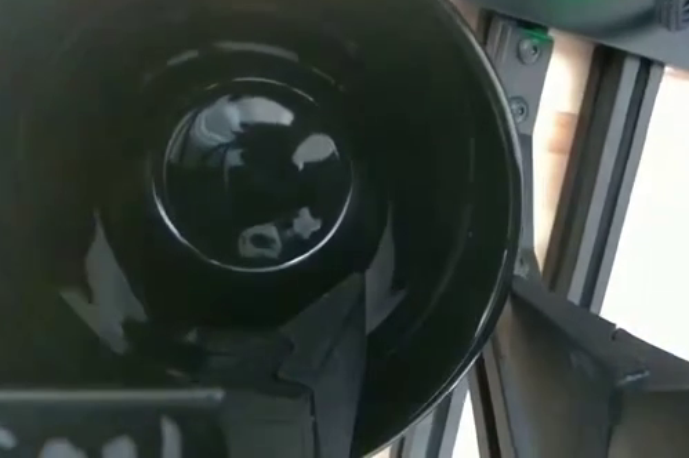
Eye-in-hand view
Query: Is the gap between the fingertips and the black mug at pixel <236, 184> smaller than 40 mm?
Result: no
